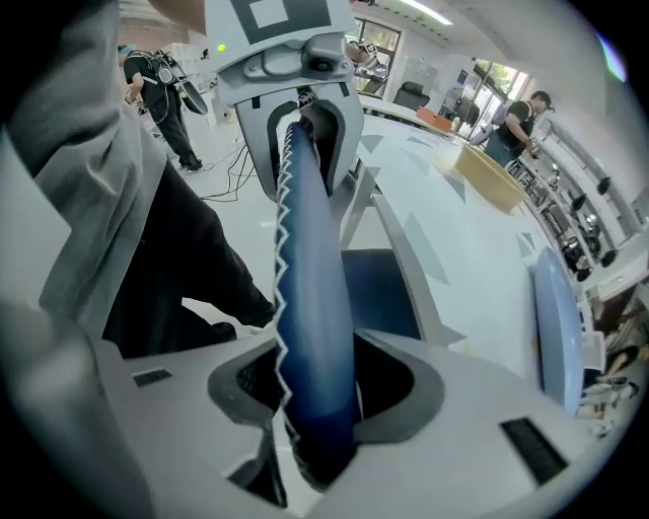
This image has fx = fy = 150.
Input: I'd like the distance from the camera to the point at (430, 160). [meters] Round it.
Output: About 0.20 meters
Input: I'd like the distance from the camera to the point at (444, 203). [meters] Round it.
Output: About 0.15 meters
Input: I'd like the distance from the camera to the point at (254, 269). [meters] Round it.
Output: About 0.92 meters
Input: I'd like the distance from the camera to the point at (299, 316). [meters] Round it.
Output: About 0.06 meters
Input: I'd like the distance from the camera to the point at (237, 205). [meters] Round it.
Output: About 1.14 meters
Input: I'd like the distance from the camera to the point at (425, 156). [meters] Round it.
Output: About 0.20 meters
